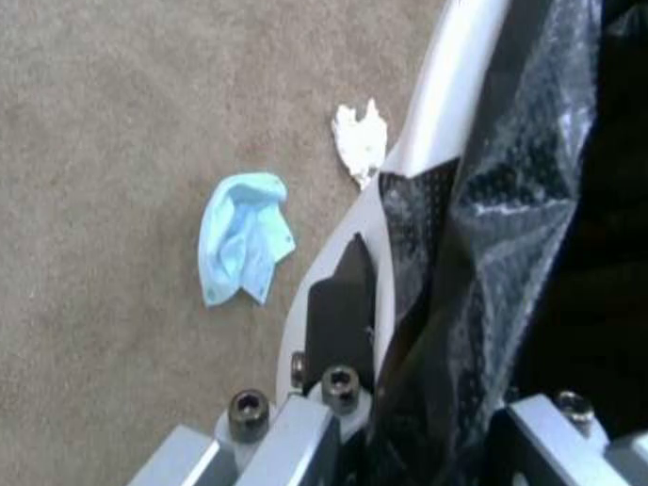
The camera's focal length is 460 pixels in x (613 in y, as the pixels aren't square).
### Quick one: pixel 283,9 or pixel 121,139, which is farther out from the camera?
Pixel 283,9 is more distant.

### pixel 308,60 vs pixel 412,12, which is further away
Pixel 412,12, by depth.

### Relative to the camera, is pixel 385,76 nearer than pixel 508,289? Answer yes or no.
no

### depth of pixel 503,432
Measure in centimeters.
I'd say 8.4cm.

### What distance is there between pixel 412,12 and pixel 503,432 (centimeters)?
~73.3cm

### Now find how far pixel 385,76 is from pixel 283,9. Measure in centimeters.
Looks like 16.2cm.

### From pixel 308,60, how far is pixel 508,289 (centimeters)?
About 55.0cm, straight-line.

